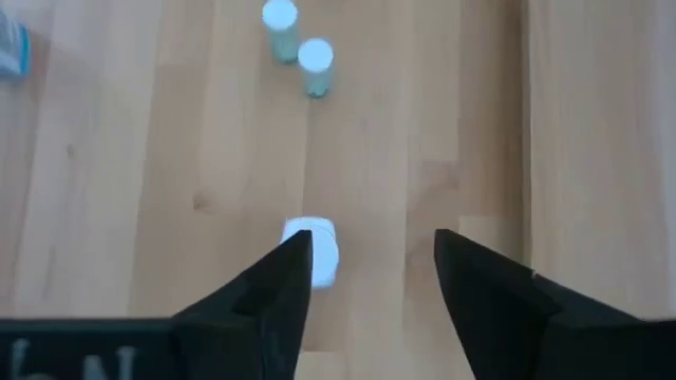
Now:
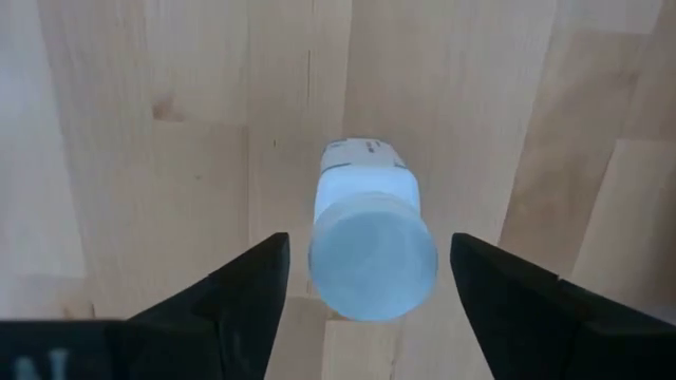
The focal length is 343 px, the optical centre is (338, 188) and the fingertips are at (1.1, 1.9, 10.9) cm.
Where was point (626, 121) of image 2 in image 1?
[461, 206]
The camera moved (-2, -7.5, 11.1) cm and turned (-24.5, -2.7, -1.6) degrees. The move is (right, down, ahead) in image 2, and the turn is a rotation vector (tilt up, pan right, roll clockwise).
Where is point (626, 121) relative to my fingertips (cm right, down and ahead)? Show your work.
Match in image 1: (461, 206)
Lens distortion: small
Without the rotation = (461, 206) rotated by (24.5, 2.7, 1.6) degrees = (491, 56)
Shift in x = 491 - 626 = -135 px
Pixels from centre = 491 - 338 = 153 px
Depth = (focal length * move right - pixels from centre * move ahead) / shift = (343 * (-2) - 153 * 11.1) / (-135) = (-686 - 1698.3) / (-135) = -2384.3 / (-135) = 17.7 cm
Right of the camera ≈ 15.1 cm
Down from the camera ≈ -3.5 cm
From the fingertips = (right, down, depth) - fingertips = (15.1, -3.5, 17.7) - (1.1, 1.9, 10.9) = (14.0, -5.4, 6.8) cm
Between the fingers? no
